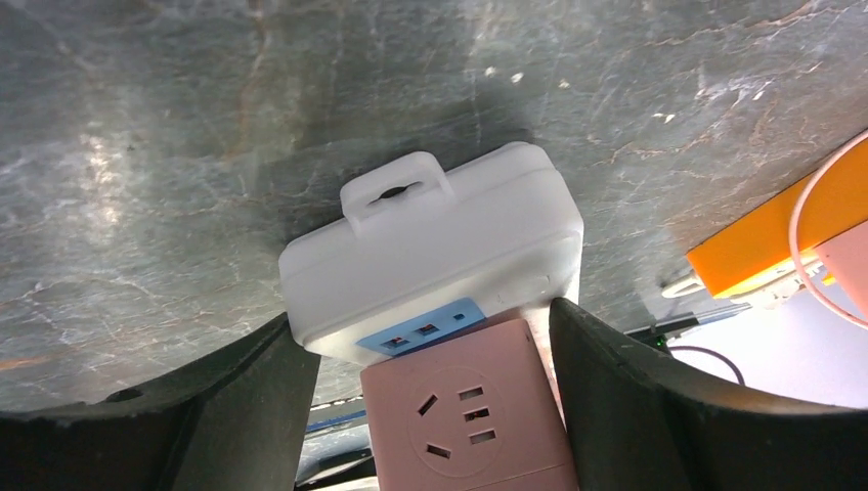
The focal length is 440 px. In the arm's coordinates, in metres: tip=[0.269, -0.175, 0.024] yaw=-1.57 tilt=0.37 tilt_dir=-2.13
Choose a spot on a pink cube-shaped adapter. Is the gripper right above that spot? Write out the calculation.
Pink cube-shaped adapter: at (468, 434)
Going straight down, the gripper lands at: (419, 258)
Offset right in the image ~ -0.005 m, ignoring height (the point only appears right of the landing spot because of the viewpoint)
Offset up in the image ~ 0.008 m, ignoring height (the point only appears below the landing spot because of the viewpoint)
Image right, in the arm's axes = (cos(yaw), sin(yaw)) = (cos(-1.57), sin(-1.57)) = (0.001, -1.000)
Image up, in the arm's axes = (-sin(yaw), cos(yaw)) = (1.000, 0.001)
Move = offset right * image right + offset up * image up = -0.005 * (0.001, -1.000) + 0.008 * (1.000, 0.001) = (0.008, 0.005) m
Target = tip + move = (0.269, -0.175) + (0.008, 0.005) = (0.277, -0.170) m
Distance to move = sqrt(0.008**2 + 0.005**2) = 0.009 m
Lined up (within 0.02 m)? 0.009 < 0.02, so yes
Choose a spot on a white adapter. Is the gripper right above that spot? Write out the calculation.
White adapter: at (450, 250)
Going straight down, the gripper lands at: (419, 258)
Offset right in the image ~ 0.002 m
Offset up in the image ~ 0.048 m
Image right, in the arm's axes = (cos(yaw), sin(yaw)) = (cos(-1.57), sin(-1.57)) = (0.001, -1.000)
Image up, in the arm's axes = (-sin(yaw), cos(yaw)) = (1.000, 0.001)
Move = offset right * image right + offset up * image up = 0.002 * (0.001, -1.000) + 0.048 * (1.000, 0.001) = (0.048, -0.002) m
Target = tip + move = (0.269, -0.175) + (0.048, -0.002) = (0.317, -0.177) m
Distance to move = sqrt(0.048**2 + (-0.002)**2) = 0.048 m
Lined up (within 0.02 m)? 0.048 >= 0.02, so no
